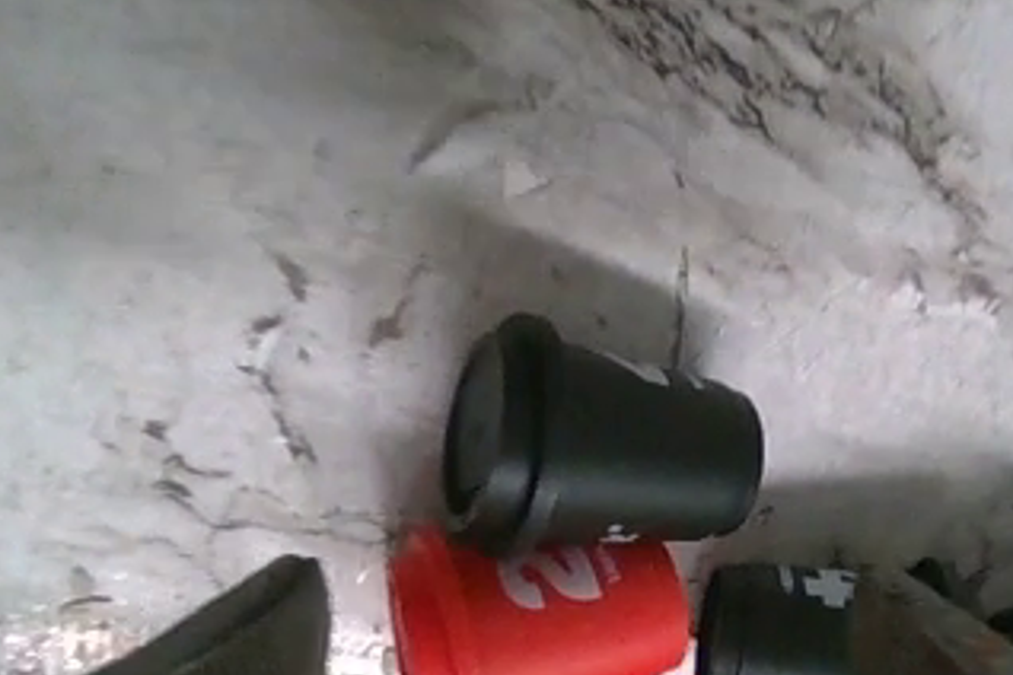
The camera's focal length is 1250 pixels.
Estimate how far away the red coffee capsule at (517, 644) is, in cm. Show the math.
True size ≈ 4.5 cm
Endpoints: (399, 644), (686, 644)
Apparent size = 686 - 399 = 287 px
Distance = focal length · true size / apparent size = 1250 · 4.5 / 287 = 19.6 cm
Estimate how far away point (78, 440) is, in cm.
19.3
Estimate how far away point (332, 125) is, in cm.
18.5
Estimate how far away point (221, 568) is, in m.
0.203
